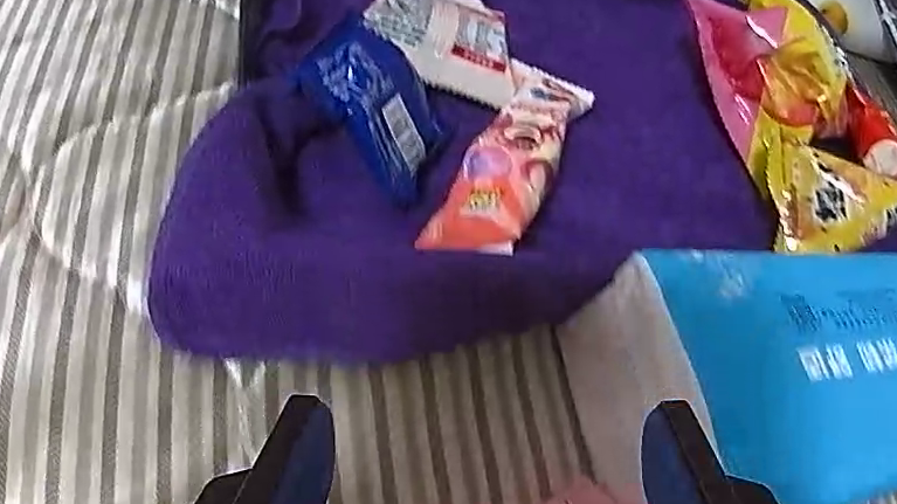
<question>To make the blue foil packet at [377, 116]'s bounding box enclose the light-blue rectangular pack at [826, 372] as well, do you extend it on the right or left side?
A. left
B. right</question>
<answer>B</answer>
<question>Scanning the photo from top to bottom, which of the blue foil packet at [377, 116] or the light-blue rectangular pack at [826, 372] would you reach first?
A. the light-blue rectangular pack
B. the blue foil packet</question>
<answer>B</answer>
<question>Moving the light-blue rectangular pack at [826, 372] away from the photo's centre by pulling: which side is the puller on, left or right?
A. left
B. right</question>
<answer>B</answer>
